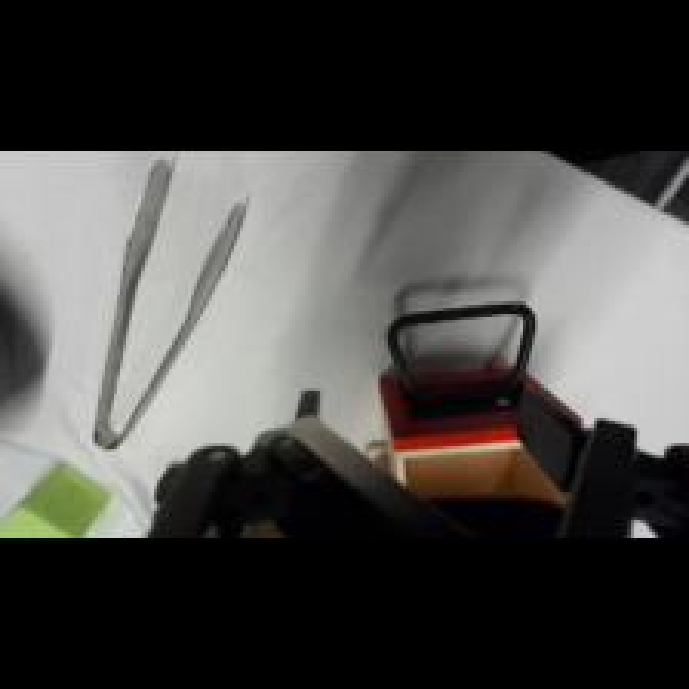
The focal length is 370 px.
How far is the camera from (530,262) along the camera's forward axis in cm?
27.9

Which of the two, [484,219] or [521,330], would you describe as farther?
[521,330]

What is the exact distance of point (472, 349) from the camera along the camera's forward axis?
305mm

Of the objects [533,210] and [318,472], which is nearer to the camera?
[318,472]

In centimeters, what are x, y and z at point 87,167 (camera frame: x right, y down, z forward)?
(-17.1, -12.0, 24.6)

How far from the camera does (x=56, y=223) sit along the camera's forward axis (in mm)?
259

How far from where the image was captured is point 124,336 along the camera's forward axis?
291 mm

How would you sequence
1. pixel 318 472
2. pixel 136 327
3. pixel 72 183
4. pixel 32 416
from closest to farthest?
1. pixel 318 472
2. pixel 72 183
3. pixel 136 327
4. pixel 32 416

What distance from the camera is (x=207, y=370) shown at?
1.003 feet

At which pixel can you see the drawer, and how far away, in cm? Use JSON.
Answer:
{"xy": [462, 422], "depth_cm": 24.3}

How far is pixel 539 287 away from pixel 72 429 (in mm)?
406

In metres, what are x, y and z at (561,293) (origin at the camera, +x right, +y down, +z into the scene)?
(0.167, -0.043, 0.289)

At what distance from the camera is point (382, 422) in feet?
1.086

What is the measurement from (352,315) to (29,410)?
286mm

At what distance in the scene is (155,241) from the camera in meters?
0.265

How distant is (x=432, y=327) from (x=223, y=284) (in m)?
0.165

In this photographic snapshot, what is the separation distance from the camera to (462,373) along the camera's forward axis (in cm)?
31.1

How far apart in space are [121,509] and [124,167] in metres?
0.306
